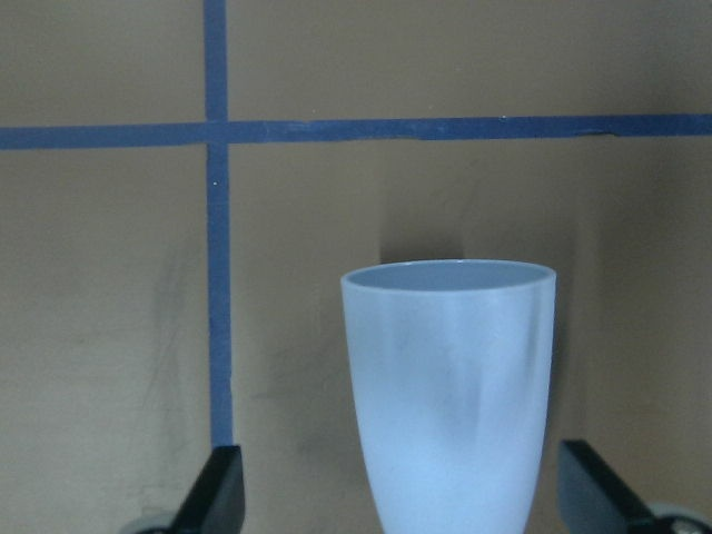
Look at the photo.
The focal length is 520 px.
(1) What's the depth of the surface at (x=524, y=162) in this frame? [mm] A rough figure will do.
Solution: Close to 235 mm.
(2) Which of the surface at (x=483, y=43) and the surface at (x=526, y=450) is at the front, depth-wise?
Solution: The surface at (x=526, y=450) is closer.
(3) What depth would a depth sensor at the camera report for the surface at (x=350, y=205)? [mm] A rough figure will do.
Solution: Somewhere near 234 mm.
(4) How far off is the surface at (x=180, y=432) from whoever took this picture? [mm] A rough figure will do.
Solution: Looks like 235 mm.
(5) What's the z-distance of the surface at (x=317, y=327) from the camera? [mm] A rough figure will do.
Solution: Maybe 235 mm.
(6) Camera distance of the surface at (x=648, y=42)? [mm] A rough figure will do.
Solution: Depth: 234 mm.
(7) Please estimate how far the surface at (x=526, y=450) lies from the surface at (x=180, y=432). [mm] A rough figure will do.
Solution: I'd say 150 mm.
